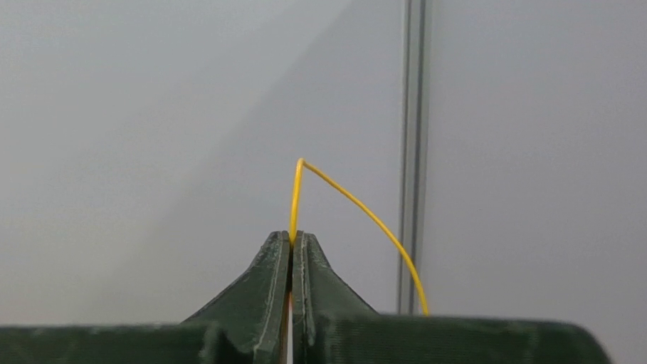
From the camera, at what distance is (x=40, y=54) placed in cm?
57.0

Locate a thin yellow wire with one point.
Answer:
[295, 201]

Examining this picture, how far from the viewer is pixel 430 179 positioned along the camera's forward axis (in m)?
0.683

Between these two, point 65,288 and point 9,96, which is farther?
point 65,288

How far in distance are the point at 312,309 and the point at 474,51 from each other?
0.605 metres

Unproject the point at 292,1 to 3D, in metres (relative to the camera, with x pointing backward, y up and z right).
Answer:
(-0.647, 0.253, -0.045)

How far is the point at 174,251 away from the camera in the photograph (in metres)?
0.683

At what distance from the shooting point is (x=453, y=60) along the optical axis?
622 mm

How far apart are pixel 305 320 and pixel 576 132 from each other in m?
0.684

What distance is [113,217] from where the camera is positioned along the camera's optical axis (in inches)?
25.39

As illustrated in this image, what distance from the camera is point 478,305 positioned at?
0.717m

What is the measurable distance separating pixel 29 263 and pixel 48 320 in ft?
0.312

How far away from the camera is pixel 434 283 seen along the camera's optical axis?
71.0cm

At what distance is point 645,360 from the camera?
76.4 cm

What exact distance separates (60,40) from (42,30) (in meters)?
0.025

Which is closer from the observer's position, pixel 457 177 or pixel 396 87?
pixel 457 177

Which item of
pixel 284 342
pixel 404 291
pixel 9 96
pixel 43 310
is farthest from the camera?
pixel 404 291

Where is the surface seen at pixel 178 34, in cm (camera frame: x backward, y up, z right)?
(-61.5, 20.1, -19.9)
